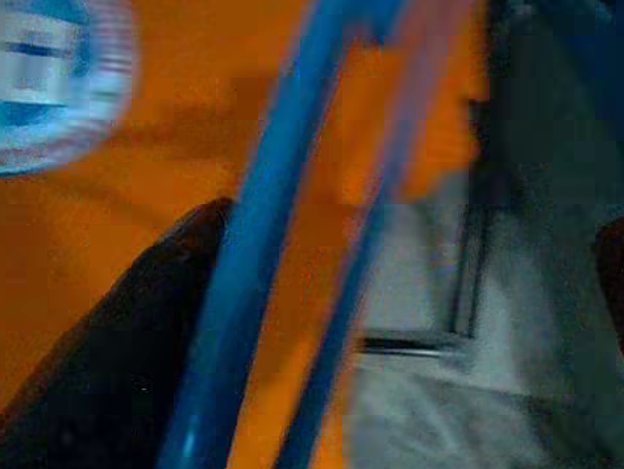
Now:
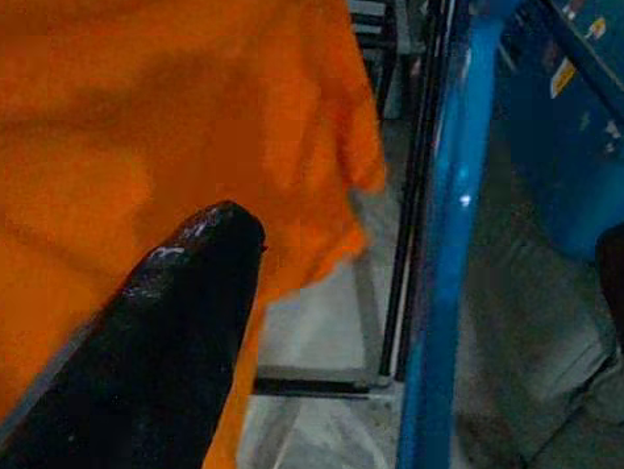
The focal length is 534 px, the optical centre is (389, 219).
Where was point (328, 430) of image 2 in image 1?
[394, 402]
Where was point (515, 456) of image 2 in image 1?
[594, 445]
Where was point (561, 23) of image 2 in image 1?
out of view
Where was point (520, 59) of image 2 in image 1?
[615, 2]
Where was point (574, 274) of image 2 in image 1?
out of view
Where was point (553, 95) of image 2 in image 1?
out of view
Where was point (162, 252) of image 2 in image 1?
on the gripper
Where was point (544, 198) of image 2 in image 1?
out of view
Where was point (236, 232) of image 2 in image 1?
on the gripper
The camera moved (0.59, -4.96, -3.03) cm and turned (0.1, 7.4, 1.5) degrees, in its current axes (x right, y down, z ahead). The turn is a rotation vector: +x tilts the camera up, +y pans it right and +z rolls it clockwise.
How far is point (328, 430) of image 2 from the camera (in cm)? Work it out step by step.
In image 1: (394, 402)
Lens distortion: small
Corrected for the turn = (394, 402) rotated by (-0.1, -7.4, -1.5) degrees = (330, 405)
Disparity in y = 405 − 430 = -25 px
Pixels from centre = 405 − 219 = 186 px
Depth = (focal length × move down − pixels from centre × move ahead) / disparity = (534 × (-4.96) − 186 × (-3.03)) / (-25) = (-2648.64 − (-563.58)) / (-25) = -2085.06 / (-25) = 83.4 cm
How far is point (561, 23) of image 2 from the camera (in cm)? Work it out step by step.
In image 1: out of view, so can't triangulate
Depth ≈ 54.0 cm
